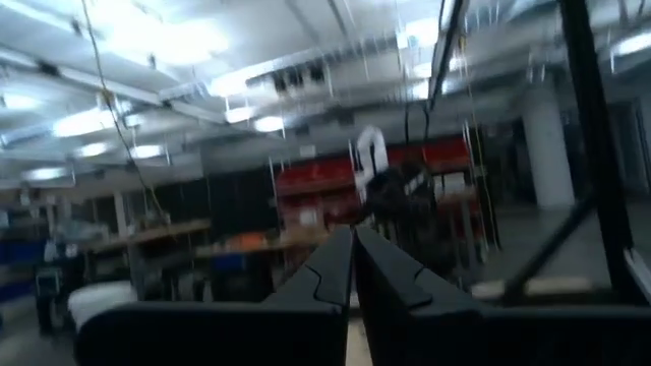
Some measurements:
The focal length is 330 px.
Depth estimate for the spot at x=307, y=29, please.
I'd estimate 3.40 meters.
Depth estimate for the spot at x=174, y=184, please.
I'd estimate 4.31 meters.
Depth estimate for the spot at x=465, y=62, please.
I'd estimate 4.10 meters.
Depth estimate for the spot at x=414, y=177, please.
I'd estimate 0.61 meters.
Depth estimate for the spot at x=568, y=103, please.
I'd estimate 4.46 meters.
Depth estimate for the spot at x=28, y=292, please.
I'd estimate 3.90 meters.
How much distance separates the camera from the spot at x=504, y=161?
The camera is 4.55 meters from the spot at x=504, y=161.
